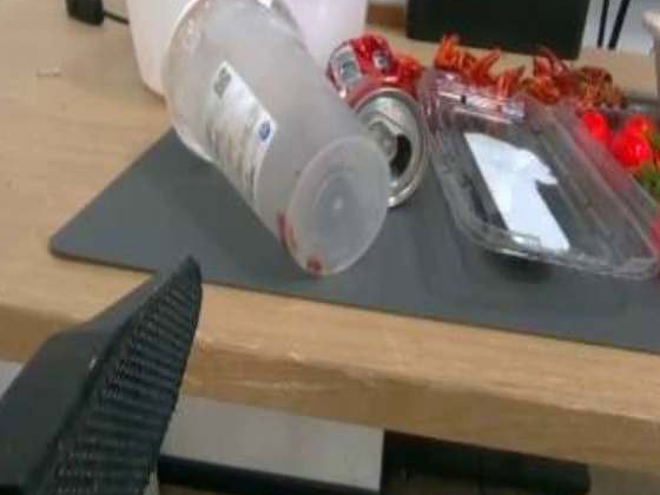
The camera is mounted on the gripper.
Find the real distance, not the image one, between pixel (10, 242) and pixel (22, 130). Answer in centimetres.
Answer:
13.5 centimetres
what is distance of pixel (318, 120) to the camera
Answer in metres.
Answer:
0.254 metres
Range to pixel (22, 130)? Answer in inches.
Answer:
15.5 inches
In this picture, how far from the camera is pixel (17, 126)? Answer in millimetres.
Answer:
395 millimetres
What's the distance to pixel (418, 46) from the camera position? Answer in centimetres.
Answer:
68.1 centimetres
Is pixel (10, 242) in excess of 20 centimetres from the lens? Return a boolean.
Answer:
true
